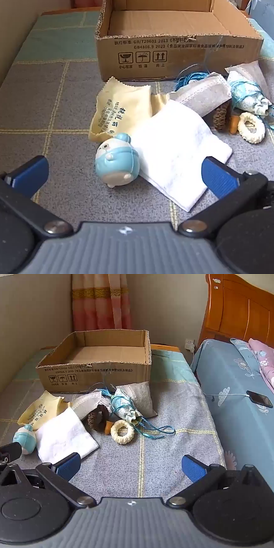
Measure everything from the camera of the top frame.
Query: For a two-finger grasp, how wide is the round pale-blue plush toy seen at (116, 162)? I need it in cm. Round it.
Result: 5
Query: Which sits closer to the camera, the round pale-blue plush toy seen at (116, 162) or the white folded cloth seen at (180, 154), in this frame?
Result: round pale-blue plush toy
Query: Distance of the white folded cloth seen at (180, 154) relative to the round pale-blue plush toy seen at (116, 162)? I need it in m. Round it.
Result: 0.08
